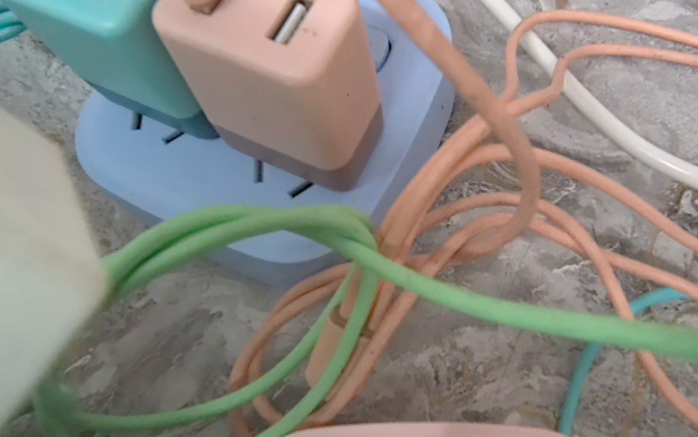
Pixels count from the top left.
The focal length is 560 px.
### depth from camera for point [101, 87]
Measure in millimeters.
168 millimeters

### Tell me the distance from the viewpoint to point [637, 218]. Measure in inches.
6.5 inches

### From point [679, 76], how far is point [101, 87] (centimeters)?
18.4 centimeters

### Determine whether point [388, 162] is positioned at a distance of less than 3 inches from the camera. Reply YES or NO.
NO

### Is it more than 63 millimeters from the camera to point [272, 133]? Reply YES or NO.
YES

